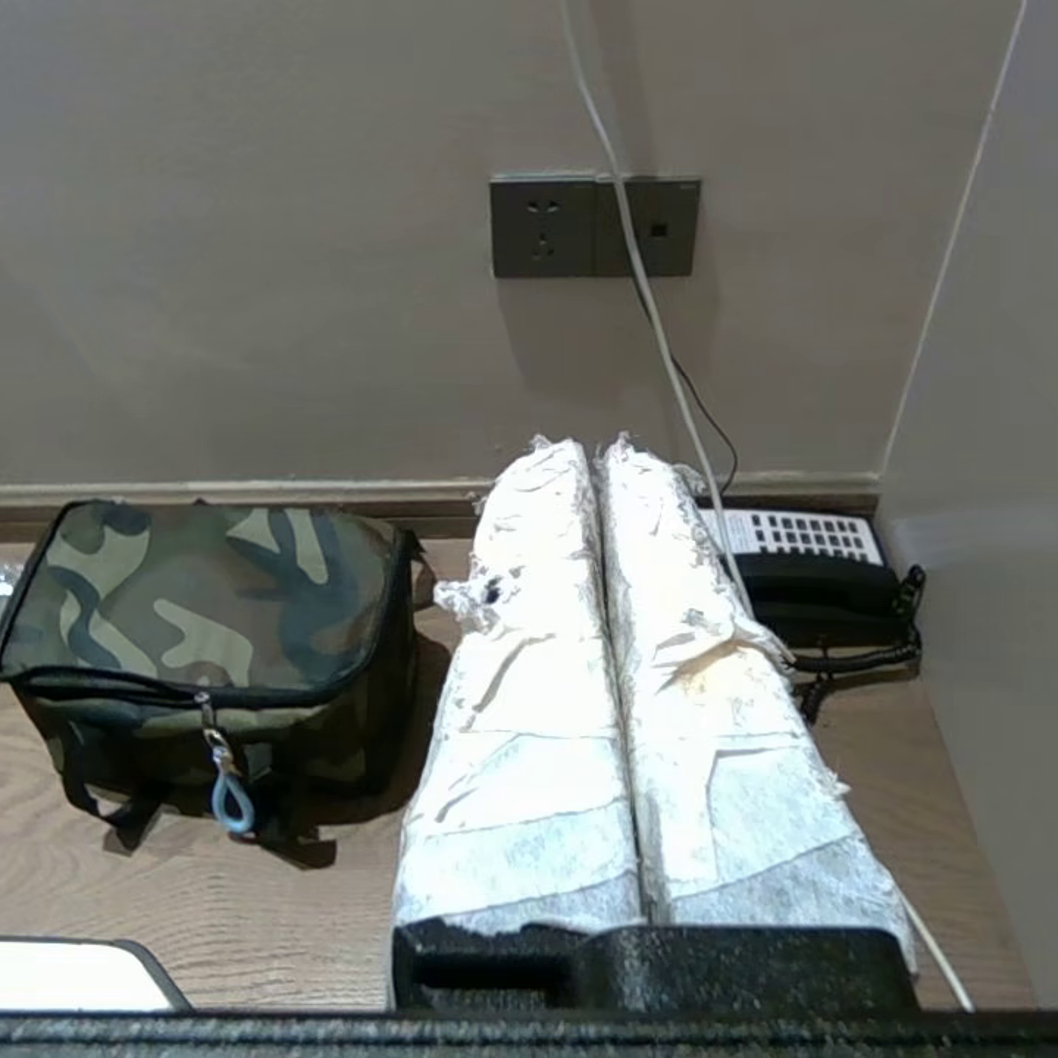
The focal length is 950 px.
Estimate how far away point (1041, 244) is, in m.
0.680
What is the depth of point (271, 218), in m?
0.809
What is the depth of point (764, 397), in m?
0.944
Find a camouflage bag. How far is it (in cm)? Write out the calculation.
Location: (207, 603)
Edge pixels: (197, 787), (210, 504)
Span in the image = sqrt((210 - 197)^2 + (787 - 504)^2) = 283 px
Physical span: about 24.3 cm
Depth = focal length * physical span / span in the image = 950 * 24.3 / 283 = 81.6 cm
